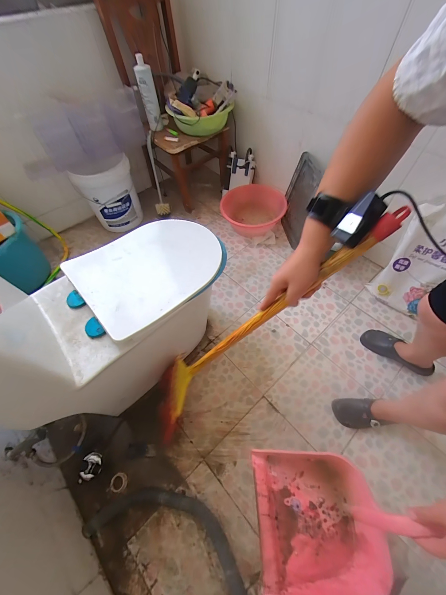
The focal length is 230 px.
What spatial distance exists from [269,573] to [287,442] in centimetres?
39.9

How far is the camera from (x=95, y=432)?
0.967m

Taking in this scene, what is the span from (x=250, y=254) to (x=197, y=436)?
921 millimetres

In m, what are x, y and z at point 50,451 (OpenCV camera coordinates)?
(-0.601, 0.537, 0.806)

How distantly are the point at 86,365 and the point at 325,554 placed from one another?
2.190 feet

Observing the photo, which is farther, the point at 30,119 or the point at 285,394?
the point at 30,119

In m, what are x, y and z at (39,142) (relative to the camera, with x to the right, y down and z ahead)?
(-0.866, -0.733, 1.094)

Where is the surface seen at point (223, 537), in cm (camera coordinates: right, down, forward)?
(0.1, 71.3, 68.9)

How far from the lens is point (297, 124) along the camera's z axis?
1.166 m

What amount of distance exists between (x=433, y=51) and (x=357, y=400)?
926 millimetres

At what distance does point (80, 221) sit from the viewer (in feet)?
5.139

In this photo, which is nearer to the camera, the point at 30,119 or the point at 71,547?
the point at 71,547

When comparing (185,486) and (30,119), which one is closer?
(185,486)

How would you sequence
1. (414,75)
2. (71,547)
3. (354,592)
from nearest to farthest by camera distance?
(414,75)
(354,592)
(71,547)

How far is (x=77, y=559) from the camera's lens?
612 millimetres

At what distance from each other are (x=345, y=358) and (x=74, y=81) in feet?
5.458

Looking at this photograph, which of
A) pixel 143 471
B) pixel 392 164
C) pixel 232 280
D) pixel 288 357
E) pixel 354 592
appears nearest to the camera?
pixel 392 164

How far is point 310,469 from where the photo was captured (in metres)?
0.549

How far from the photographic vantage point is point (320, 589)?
1.402ft

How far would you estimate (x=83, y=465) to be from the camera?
0.743m

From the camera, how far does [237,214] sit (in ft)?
4.801

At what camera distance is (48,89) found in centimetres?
96.0

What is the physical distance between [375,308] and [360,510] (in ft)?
2.677
